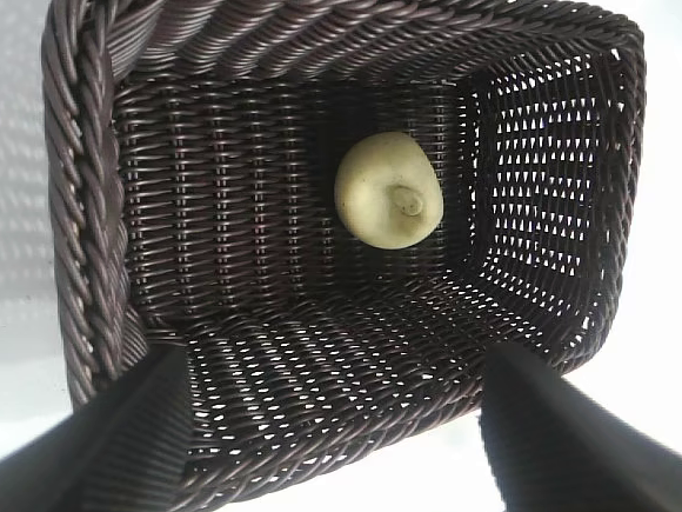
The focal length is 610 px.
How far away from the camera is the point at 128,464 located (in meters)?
0.08

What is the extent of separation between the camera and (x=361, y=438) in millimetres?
247

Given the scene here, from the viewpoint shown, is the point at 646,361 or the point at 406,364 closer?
the point at 406,364

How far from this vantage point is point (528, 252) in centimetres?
35.9

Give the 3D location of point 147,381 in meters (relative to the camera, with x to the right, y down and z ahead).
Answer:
(-0.031, 0.020, 0.098)

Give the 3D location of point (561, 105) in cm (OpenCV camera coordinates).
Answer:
(11.9, -8.1, 32.7)

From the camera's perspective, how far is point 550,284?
0.35 metres

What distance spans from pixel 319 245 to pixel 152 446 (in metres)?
0.24

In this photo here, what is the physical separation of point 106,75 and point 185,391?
103 millimetres

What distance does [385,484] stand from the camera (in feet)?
1.42

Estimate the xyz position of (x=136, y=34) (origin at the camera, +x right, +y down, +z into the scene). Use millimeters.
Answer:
(-68, -73, 201)

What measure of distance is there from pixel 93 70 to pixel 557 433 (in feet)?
0.48

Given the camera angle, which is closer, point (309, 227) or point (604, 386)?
point (309, 227)

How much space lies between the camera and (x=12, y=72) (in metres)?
0.25

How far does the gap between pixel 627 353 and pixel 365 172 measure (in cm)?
38.2

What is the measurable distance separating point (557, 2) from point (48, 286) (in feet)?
0.84

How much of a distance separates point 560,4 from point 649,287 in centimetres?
38.1

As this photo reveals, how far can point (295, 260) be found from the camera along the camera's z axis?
0.33m

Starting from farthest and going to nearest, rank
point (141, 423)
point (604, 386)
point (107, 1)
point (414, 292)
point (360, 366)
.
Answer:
point (604, 386) > point (414, 292) > point (360, 366) > point (107, 1) > point (141, 423)

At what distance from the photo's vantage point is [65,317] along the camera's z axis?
18.0 cm

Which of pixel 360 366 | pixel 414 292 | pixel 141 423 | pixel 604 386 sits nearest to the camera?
pixel 141 423

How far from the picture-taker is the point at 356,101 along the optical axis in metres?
0.33

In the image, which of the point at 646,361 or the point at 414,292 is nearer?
the point at 414,292
